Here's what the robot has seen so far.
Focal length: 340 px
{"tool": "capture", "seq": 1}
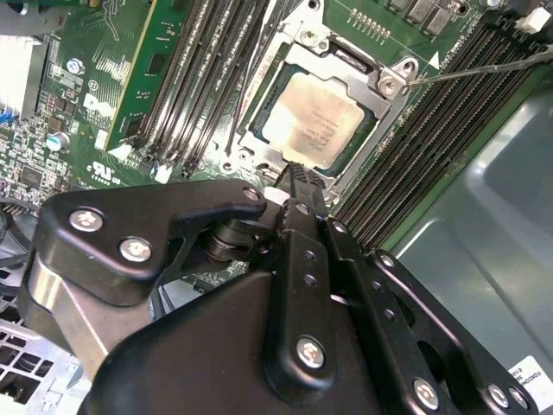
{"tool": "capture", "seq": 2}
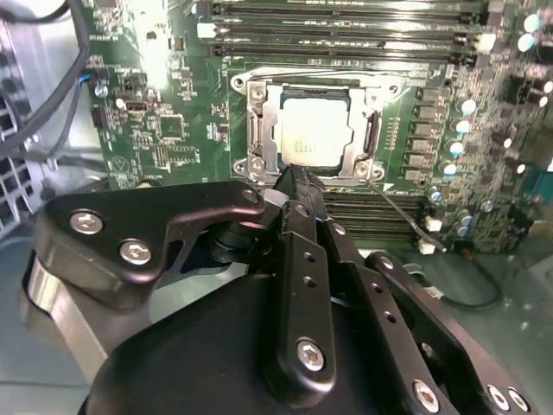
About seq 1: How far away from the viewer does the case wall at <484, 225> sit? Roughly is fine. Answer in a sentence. Seen from the camera, the case wall at <484, 225> lies at a depth of 17 cm.
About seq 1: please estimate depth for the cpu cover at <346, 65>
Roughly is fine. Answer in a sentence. The estimated depth of the cpu cover at <346, 65> from the camera is 17 cm.
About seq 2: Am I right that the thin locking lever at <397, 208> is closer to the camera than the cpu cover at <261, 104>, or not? Nope
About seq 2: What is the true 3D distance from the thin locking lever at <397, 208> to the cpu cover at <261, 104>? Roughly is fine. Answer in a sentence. A string stretched from the thin locking lever at <397, 208> to the cpu cover at <261, 104> would measure 12 cm.
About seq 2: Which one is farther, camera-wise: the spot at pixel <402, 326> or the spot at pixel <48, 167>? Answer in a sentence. As for the spot at pixel <402, 326> and the spot at pixel <48, 167>, the farther away is the spot at pixel <48, 167>.
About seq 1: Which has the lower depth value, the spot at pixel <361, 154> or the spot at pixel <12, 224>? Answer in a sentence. Looking at the spot at pixel <361, 154> and the spot at pixel <12, 224>, what sits nearer the lens is the spot at pixel <361, 154>.
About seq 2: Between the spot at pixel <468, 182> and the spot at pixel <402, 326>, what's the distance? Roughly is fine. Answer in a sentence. The segment joining the spot at pixel <468, 182> and the spot at pixel <402, 326> has a length of 19 cm.
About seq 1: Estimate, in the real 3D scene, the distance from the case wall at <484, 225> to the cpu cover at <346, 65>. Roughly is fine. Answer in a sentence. distance from the case wall at <484, 225> to the cpu cover at <346, 65> is roughly 10 cm
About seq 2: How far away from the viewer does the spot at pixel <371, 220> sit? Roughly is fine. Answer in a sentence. In camera coordinates, the spot at pixel <371, 220> has a depth of 25 cm.
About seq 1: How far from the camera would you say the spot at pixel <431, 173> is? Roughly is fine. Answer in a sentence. From the lens, the spot at pixel <431, 173> is about 20 cm away.
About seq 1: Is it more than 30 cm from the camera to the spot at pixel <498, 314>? Nope
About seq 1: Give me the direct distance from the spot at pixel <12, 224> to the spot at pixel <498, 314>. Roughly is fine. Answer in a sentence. The spot at pixel <12, 224> and the spot at pixel <498, 314> sit about 28 cm from each other.
